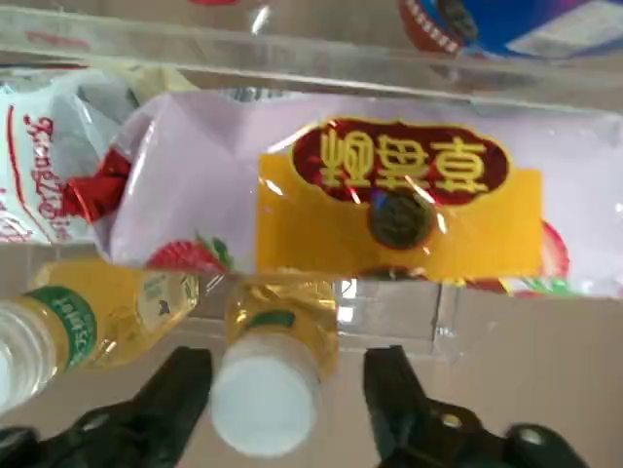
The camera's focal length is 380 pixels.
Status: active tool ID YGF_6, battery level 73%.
Input: Work out how far the spot at column 326, row 63 is from the spot at column 109, row 241. (in inches) Roughly is fine. Just the number.
Output: 3
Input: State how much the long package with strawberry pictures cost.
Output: Can't tell from the photo.
Input: what is distance between the purple snack bag located at column 400, row 195 and the spot at column 457, row 302
(in inches) Roughly is fine. Just the number.
Output: 8
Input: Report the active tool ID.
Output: YGF_6
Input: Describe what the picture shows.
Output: A robot gripper reaches toward a bottle of yellowish liquid with a white cap, with another bottle to its left and a long pale purple package with strawberry pictures and a white and red package behind them.
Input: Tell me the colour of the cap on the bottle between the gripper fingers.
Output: The cap is white.
Input: Which is at less depth: the spot at column 457, row 302 or the spot at column 109, row 241?
Output: spot at column 109, row 241
Input: Which is nearer in depth, the spot at column 117, row 282 or the spot at column 292, row 266?
Output: spot at column 292, row 266
